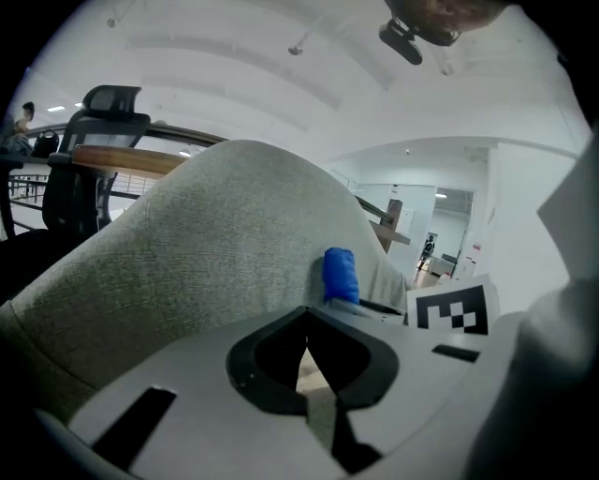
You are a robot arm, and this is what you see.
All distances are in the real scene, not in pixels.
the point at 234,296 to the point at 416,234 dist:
12.6 ft.
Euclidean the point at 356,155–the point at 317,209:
9.4 ft.
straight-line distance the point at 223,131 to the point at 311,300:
20.9 ft.
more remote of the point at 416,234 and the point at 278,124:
The point at 278,124.
